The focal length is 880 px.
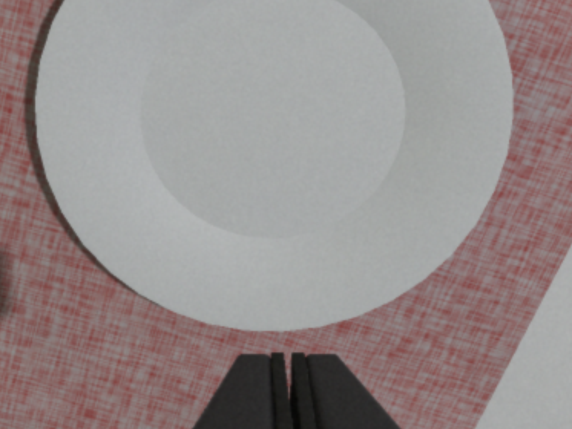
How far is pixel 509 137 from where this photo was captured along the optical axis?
408 mm

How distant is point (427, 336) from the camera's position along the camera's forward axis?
45.2 centimetres

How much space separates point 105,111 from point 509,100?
0.582 feet

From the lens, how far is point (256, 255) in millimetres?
420

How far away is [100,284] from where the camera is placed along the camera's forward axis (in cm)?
43.1

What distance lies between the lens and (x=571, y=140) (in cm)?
41.1

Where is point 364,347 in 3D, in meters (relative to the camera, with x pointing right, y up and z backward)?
(0.039, -0.067, -0.453)

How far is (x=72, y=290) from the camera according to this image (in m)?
0.432

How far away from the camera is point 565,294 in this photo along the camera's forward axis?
0.446m

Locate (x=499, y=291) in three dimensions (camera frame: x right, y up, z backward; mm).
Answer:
(105, -38, -443)

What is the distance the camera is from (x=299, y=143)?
15.76 inches

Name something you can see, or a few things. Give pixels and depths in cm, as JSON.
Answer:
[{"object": "plate", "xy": [273, 104], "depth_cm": 39.2}]
